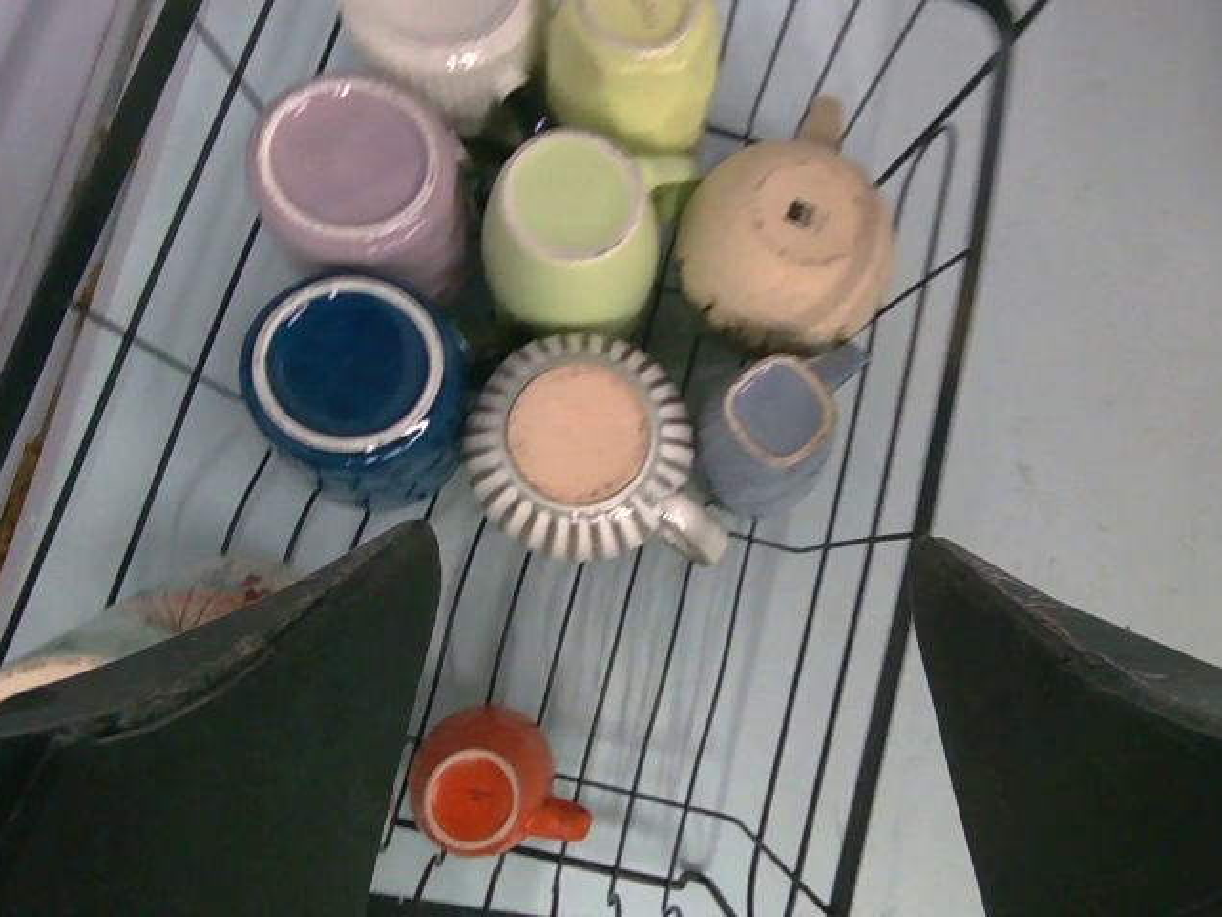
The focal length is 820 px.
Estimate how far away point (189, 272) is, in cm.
42.4
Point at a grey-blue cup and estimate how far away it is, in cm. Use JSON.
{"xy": [766, 428], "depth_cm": 33.3}
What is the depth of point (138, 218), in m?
0.425
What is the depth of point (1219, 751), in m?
0.066
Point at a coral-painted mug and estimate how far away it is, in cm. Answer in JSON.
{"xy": [485, 807], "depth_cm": 32.8}
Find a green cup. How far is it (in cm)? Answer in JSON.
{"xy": [569, 220], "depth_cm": 32.5}
